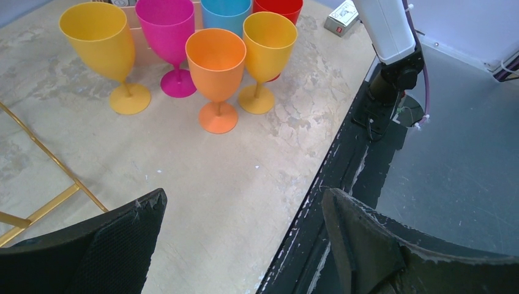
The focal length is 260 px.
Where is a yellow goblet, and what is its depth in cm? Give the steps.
Location: (94, 27)
Opposite edges: (91, 68), (133, 41)
Span in the image = √((133 - 91)² + (68 - 41)²) = 50 px
Physical span ≈ 7.2 cm
Distance from the camera = focal length · physical span / span in the image = 260 · 7.2 / 50 = 37.4 cm
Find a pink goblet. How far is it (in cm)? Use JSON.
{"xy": [166, 16], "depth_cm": 42.5}
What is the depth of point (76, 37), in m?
0.366
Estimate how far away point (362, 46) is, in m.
0.664
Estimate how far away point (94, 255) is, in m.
0.084
